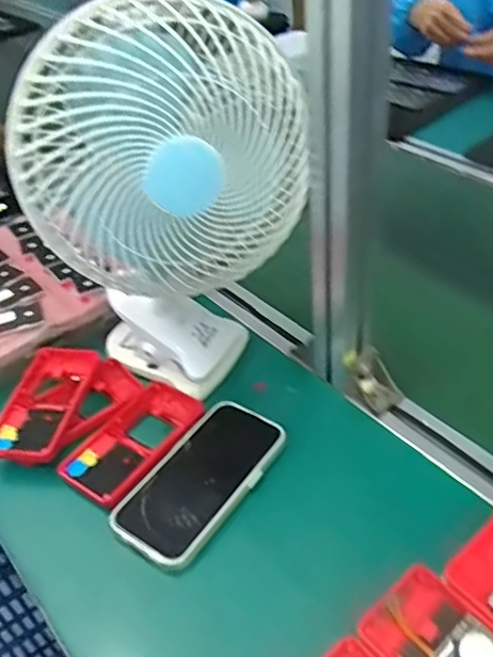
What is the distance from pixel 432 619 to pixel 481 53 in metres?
1.122

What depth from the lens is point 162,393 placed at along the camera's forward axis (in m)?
0.579

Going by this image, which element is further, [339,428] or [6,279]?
[6,279]

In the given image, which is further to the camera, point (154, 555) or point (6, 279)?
point (6, 279)

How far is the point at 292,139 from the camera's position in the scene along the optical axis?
0.452 m

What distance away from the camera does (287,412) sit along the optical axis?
57.1cm

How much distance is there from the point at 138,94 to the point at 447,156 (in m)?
0.646

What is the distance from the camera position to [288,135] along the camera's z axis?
450 millimetres

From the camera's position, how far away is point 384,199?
1.605ft

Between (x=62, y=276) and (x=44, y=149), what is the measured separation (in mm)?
289

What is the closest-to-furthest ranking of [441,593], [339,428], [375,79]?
[441,593], [375,79], [339,428]

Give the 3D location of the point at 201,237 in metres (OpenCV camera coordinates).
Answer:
(-0.033, -0.067, 0.462)

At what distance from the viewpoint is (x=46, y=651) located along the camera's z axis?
3.586 ft

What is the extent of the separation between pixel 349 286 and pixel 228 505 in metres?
0.199

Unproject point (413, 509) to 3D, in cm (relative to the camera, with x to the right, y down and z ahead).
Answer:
(17.1, 18.5, 62.0)

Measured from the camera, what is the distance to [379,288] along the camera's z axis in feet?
1.948

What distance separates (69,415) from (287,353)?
0.716 ft

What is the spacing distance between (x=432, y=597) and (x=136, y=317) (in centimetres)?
36.1

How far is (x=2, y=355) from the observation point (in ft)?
1.986

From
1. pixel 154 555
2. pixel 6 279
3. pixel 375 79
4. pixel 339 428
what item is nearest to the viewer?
pixel 375 79

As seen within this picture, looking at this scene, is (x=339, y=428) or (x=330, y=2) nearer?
(x=330, y=2)

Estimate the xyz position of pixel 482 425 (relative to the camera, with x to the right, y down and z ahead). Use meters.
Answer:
(0.250, 0.102, 0.637)

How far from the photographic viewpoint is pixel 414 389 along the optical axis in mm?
625
